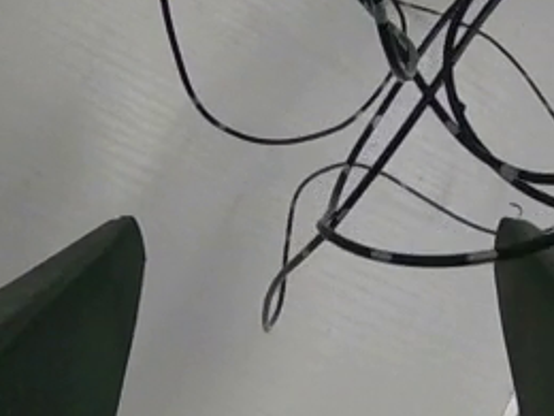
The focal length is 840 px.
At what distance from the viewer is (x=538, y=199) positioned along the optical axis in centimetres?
34.2

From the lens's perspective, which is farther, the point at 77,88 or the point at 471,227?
the point at 471,227

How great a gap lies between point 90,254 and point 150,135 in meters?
0.180

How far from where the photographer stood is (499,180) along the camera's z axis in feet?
1.105

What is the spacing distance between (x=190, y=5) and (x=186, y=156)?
0.180 ft

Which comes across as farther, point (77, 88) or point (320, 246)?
point (320, 246)

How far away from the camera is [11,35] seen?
0.289 meters

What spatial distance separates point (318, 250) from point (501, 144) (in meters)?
0.088

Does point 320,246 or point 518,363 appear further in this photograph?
point 320,246

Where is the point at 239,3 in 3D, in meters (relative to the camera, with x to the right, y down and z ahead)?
(-0.014, -0.076, 0.306)

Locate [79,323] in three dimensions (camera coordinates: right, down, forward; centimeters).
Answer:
(-2.6, 1.5, 11.5)

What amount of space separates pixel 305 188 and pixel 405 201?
0.135ft

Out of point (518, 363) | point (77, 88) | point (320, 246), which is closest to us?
point (518, 363)

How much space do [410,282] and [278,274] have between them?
54 mm

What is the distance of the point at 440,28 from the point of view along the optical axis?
32.6 centimetres

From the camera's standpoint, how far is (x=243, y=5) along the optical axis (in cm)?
30.6

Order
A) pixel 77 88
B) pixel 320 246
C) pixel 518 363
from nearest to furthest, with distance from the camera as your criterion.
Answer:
pixel 518 363, pixel 77 88, pixel 320 246

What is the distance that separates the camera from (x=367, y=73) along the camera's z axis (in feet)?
1.049

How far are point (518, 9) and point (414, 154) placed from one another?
0.075 meters

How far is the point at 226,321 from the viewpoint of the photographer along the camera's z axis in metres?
0.315

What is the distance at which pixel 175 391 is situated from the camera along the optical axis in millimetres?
312

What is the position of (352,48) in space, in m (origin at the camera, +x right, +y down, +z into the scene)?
(0.029, -0.062, 0.317)

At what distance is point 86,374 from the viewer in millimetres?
119
